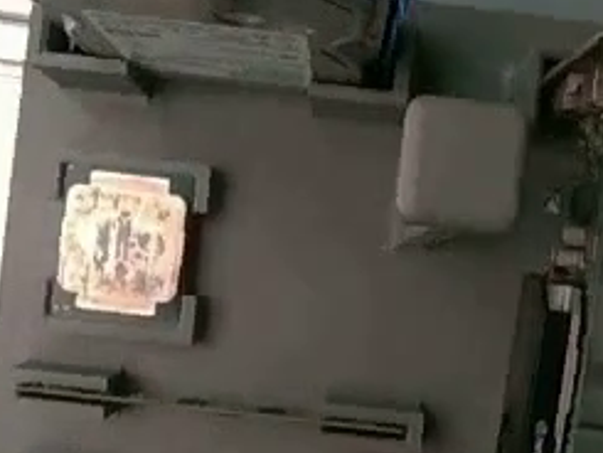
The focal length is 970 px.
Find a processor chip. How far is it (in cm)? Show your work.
Position in the image: (124, 220)
Endpoints: (114, 311), (129, 176)
Size in pixels = √((129 - 114)² + (311 - 176)²) = 136 px
True size ≈ 4.8 cm
Depth = focal length × true size / size in pixels = 970 × 4.8 / 136 = 34.2 cm
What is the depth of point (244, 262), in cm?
35.6
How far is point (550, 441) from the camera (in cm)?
28.6
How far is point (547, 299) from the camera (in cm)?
29.0
